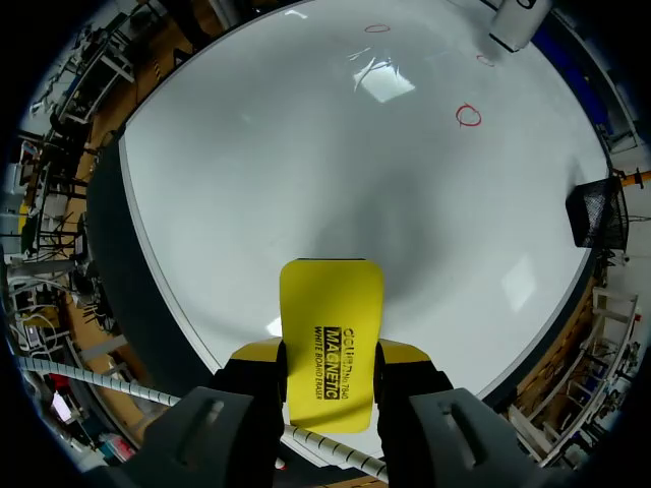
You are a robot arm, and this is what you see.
Operator: If you measured from the camera, would the point at (459, 151) or the eraser at (333, 341) be closer?
Robot: eraser at (333, 341)
Operator: Need depth of the point at (215, 221) from the camera. (Unit: centimetres)
Robot: 16.6
Operator: How far apart, point to point, are the eraser at (333, 341) and the point at (414, 128) in centimetres?
Robot: 17.6
Operator: what is distance of the point at (414, 128) to the camera
(Unit: centimetres)
Robot: 15.6
